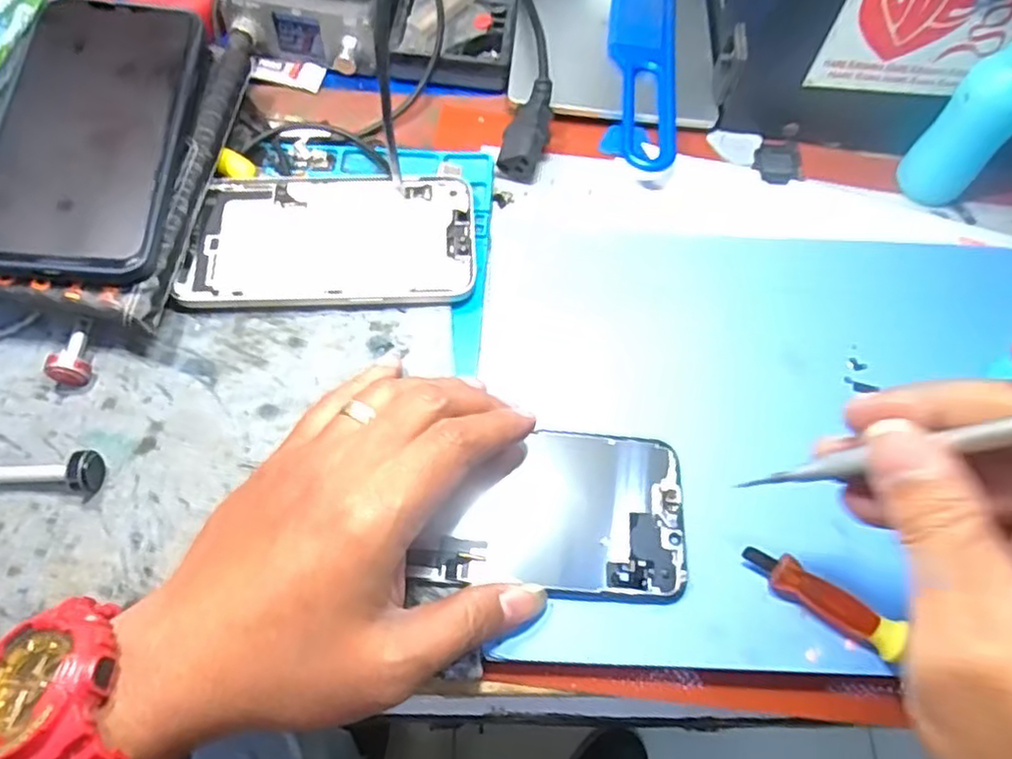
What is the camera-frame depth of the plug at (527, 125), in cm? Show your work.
Edge pixels: (546, 79), (511, 179)
Real size across the line of sight ≈ 5.8 cm
Size in pixels = sqrt((546 - 511)^2 + (179 - 79)^2) = 106 px
Focal length ≈ 670 px
Depth = focal length * real size / size in pixels = 670 * 5.8 / 106 = 36.7 cm
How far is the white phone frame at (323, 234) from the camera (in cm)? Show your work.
Edge pixels: (190, 245), (475, 241)
Real size across the line of sight ≈ 14.2 cm
Size in pixels = sqrt((475 - 190)^2 + (245 - 241)^2) = 285 px
Depth = focal length * real size / size in pixels = 670 * 14.2 / 285 = 33.4 cm
